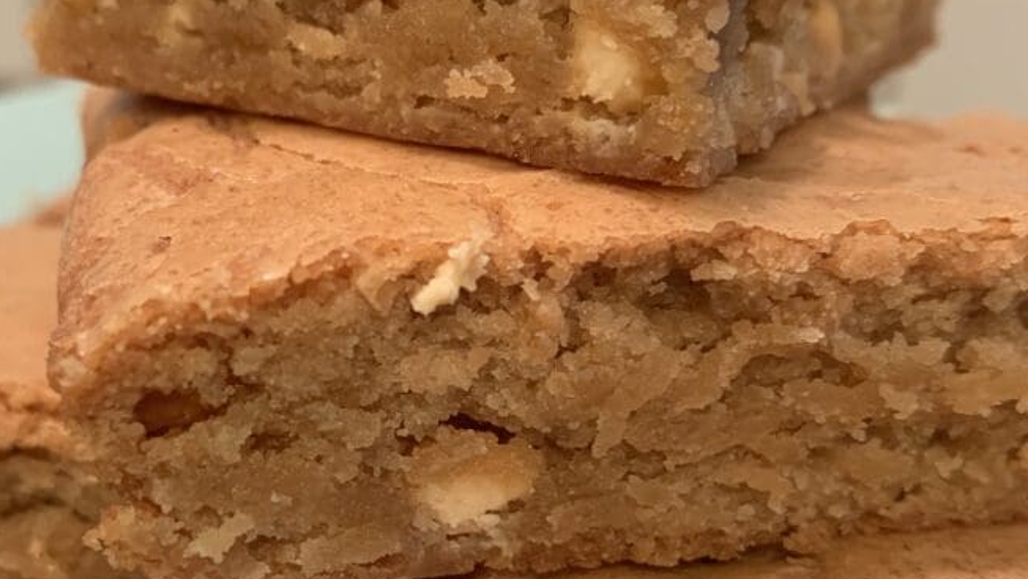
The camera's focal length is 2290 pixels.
For the white chocolate chip located at [473, 480], the width is 0.010 meters.
The distance from the camera to the white chocolate chip located at [473, 480] is 0.175 meters.
